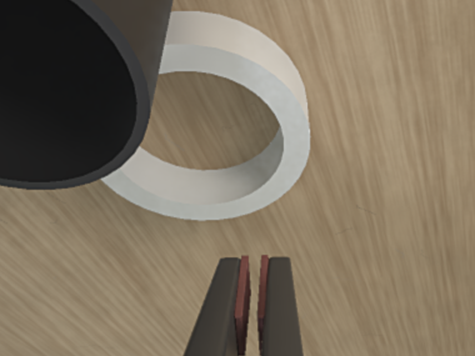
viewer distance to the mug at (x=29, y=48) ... 0.20 meters
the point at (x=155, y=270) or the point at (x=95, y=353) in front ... The point at (x=155, y=270)
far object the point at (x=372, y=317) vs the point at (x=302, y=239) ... The point at (x=372, y=317)
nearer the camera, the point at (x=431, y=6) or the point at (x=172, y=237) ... The point at (x=431, y=6)
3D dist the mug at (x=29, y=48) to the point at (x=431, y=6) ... 0.15 meters
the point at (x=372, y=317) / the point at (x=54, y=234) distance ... 0.22 meters
